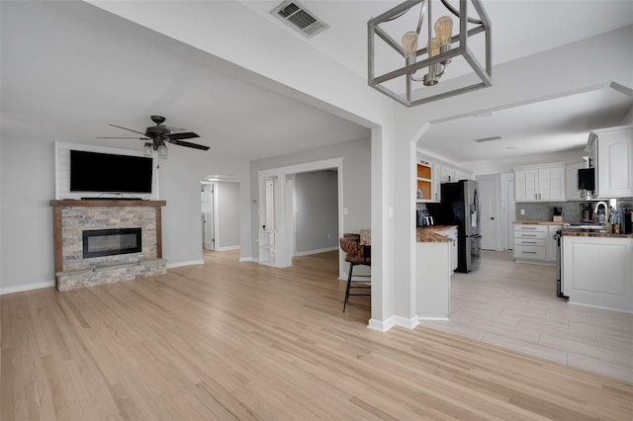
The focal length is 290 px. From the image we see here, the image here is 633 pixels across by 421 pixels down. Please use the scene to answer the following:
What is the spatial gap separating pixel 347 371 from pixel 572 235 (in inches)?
145

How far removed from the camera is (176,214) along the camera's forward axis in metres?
6.79

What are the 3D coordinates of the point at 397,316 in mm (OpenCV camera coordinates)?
(911, 1202, 3268)

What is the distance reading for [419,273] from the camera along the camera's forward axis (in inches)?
136

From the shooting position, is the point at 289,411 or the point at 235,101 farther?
the point at 235,101

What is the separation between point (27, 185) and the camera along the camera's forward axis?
16.6 feet

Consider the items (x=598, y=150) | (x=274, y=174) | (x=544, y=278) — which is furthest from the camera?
(x=274, y=174)

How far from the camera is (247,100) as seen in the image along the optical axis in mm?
3307

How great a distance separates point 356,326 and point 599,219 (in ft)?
16.9

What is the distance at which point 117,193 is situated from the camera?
5.84 metres

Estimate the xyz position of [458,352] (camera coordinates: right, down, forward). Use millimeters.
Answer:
(1288, 1288, 2623)

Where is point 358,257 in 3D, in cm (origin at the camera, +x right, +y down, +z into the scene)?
(53, 59, 362)

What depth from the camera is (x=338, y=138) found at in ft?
17.0

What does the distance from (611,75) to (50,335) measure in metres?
5.60

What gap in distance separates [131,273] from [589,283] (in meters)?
7.41

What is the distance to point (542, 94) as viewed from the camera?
2393mm

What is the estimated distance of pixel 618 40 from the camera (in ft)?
6.84

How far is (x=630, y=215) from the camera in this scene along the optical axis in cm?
371

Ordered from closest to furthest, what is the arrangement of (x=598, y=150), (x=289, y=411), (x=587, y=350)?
(x=289, y=411) → (x=587, y=350) → (x=598, y=150)

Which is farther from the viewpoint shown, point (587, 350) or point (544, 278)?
point (544, 278)

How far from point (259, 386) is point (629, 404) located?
2.52 metres

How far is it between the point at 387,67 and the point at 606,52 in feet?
5.23

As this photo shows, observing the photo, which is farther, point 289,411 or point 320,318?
point 320,318
